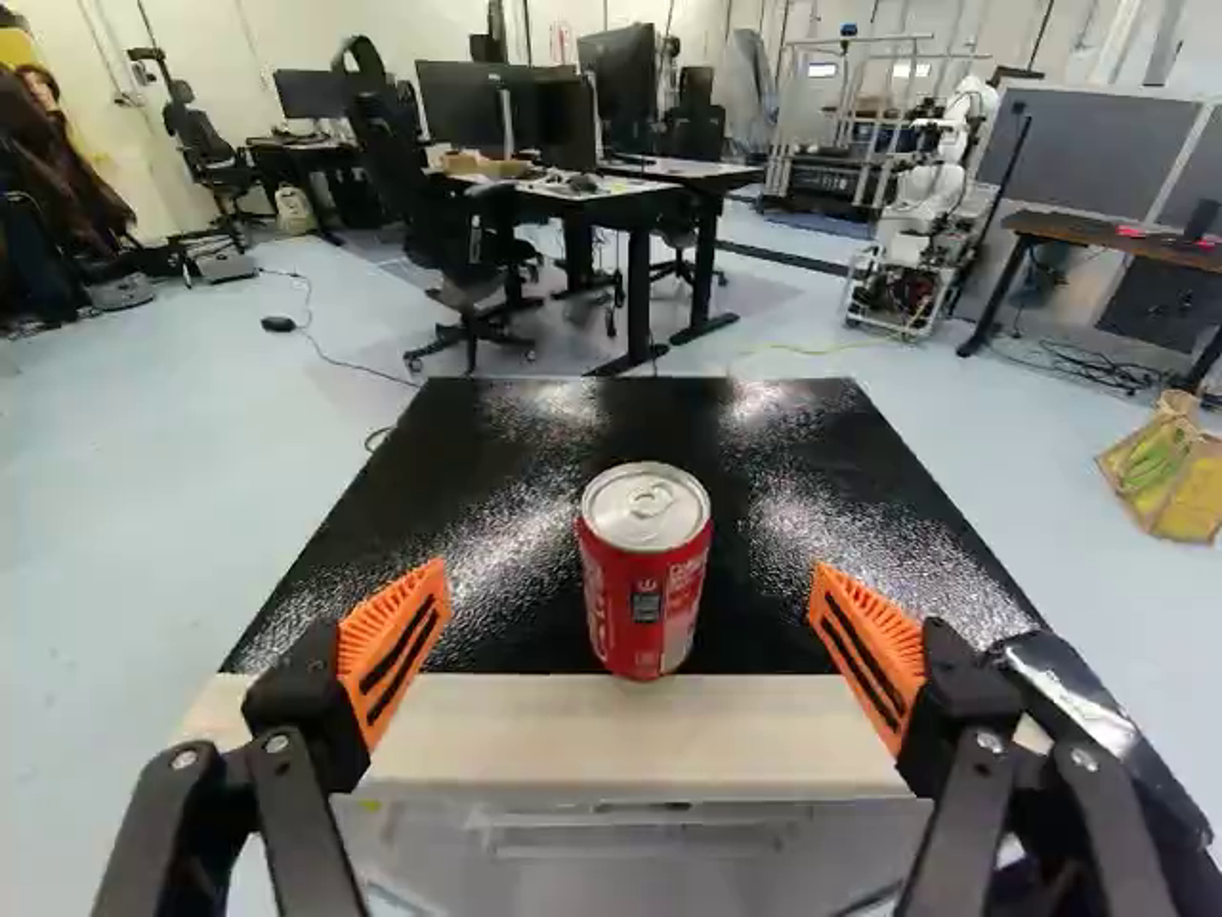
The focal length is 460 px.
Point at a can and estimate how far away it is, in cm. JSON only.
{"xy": [646, 514], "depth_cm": 18.8}
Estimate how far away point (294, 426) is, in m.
1.870
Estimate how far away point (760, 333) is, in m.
2.710
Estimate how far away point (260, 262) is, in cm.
376.2
